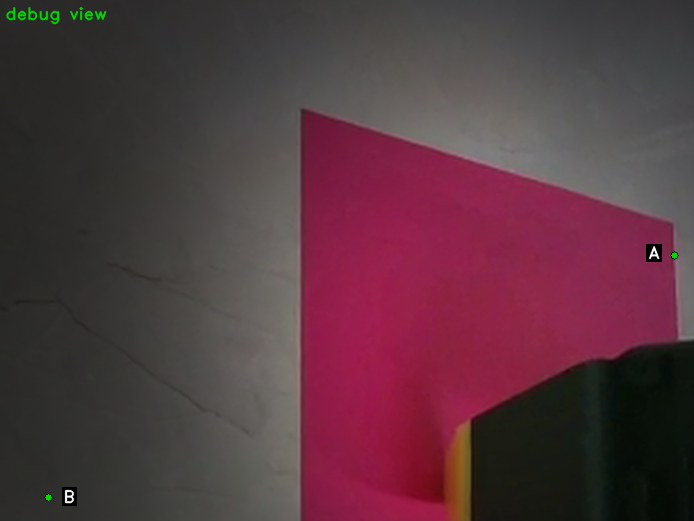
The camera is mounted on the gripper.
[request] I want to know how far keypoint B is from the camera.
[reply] 179 mm
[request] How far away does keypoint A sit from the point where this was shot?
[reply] 375 mm
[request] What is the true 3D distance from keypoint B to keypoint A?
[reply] 276 mm
